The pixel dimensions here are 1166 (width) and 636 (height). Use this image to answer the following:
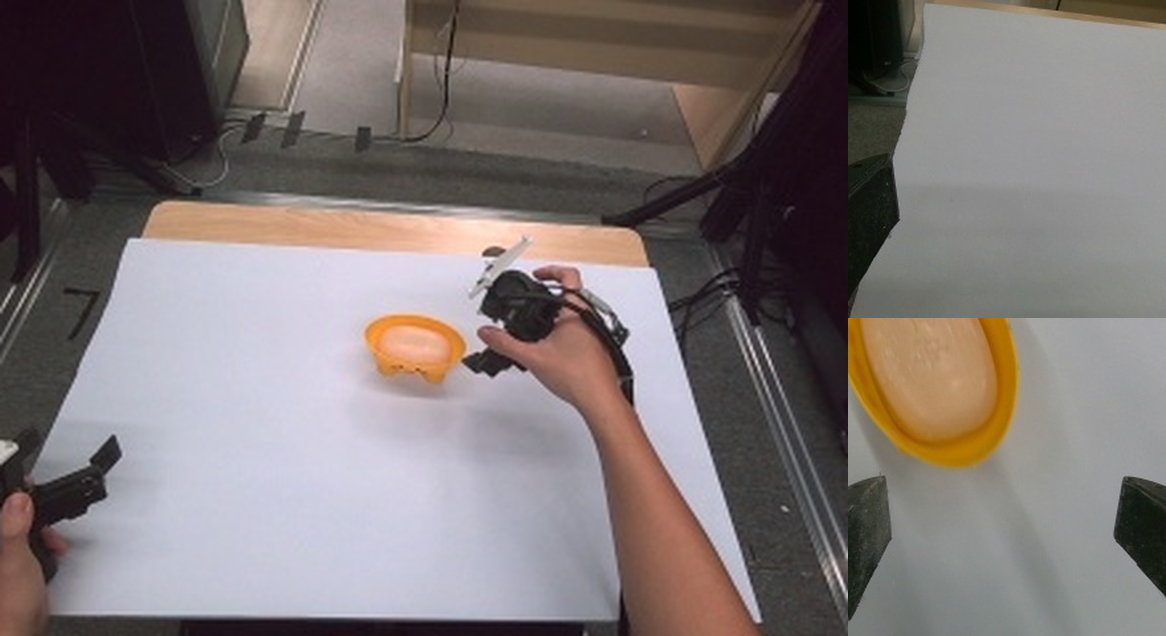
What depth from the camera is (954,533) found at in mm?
163

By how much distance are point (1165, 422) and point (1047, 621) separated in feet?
0.47

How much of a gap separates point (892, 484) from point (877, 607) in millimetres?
69

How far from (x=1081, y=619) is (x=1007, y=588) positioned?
0.148ft

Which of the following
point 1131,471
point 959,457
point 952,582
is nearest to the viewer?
point 959,457

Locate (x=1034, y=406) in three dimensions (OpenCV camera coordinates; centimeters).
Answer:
(1.7, -4.4, 18.3)

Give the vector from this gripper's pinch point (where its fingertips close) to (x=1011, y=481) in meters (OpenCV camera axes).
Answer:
(0.004, -0.004, 0.060)

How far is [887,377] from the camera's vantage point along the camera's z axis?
127 mm

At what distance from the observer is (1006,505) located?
17.0cm

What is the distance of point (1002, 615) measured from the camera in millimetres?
161

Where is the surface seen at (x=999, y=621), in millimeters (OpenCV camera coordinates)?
(-4, 81, 160)

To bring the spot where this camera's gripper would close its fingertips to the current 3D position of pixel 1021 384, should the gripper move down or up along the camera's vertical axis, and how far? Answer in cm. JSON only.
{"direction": "up", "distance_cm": 6.5}

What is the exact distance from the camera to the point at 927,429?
5.12 inches

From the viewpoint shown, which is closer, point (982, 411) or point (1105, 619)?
point (982, 411)

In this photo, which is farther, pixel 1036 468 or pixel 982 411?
pixel 1036 468

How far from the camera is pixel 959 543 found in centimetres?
16.3

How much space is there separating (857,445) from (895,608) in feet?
0.31

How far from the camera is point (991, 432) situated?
135 mm

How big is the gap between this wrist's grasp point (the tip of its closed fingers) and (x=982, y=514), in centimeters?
5.8

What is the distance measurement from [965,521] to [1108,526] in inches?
3.34

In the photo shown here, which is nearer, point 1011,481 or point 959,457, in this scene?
point 959,457

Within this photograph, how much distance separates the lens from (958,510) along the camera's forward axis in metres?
0.17

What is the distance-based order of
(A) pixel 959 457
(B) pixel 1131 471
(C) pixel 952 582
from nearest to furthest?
1. (A) pixel 959 457
2. (C) pixel 952 582
3. (B) pixel 1131 471

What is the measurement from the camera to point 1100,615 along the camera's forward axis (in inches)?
6.62

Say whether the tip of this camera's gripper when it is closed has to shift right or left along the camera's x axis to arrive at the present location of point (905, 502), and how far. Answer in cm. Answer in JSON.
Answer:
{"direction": "left", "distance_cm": 5.7}

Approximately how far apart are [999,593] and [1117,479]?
3.86 inches

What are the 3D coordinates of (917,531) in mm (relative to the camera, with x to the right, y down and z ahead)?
(-51, 31, 161)
